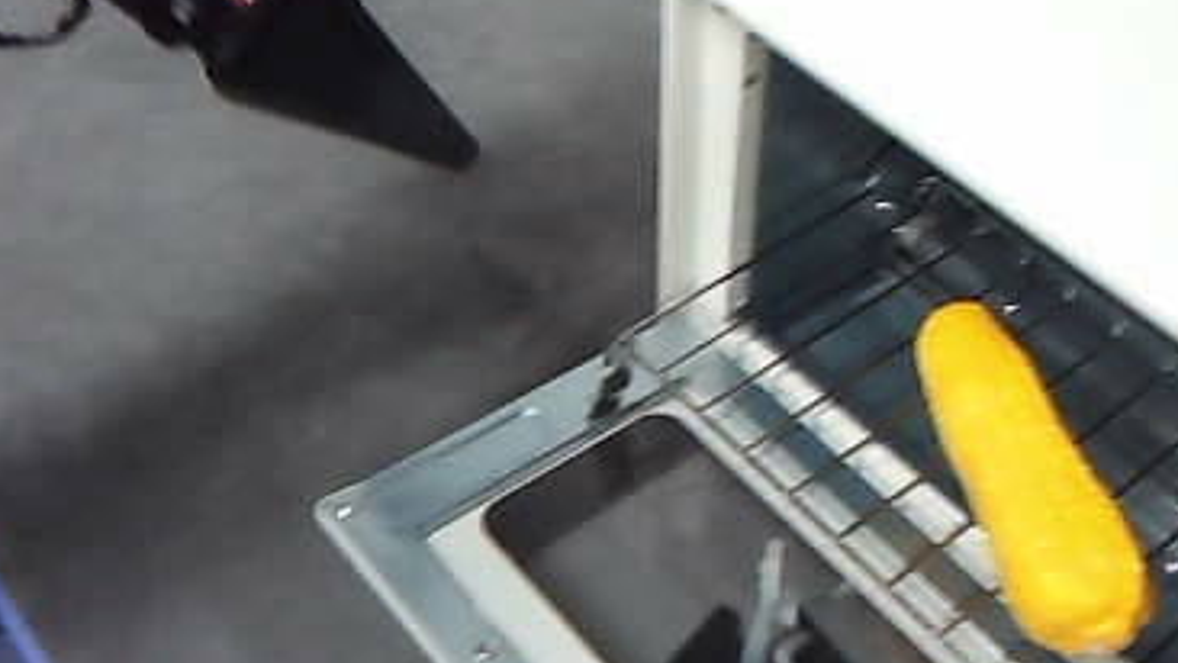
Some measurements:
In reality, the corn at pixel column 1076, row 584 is 4 cm wide.
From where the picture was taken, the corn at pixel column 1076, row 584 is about 42 cm away.
